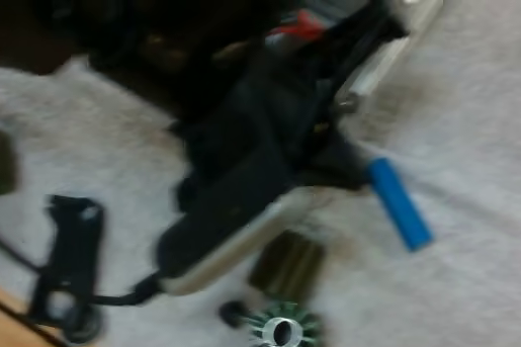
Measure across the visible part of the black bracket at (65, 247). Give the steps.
Physical size ≈ 9.7 cm
Edges: (64, 336), (67, 197)
Apparent size = √((67 - 64)² + (336 - 197)²) = 139 px
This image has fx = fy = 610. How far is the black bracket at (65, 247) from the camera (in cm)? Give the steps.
Distance = focal length · physical size / apparent size = 610 · 9.7 / 139 = 42.6 cm
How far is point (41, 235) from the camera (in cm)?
44.3
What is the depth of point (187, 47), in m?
0.27
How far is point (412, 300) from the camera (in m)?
0.39
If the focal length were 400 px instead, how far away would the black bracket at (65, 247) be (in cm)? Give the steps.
Distance = focal length · physical size / apparent size = 400 · 9.7 / 139 = 27.9 cm
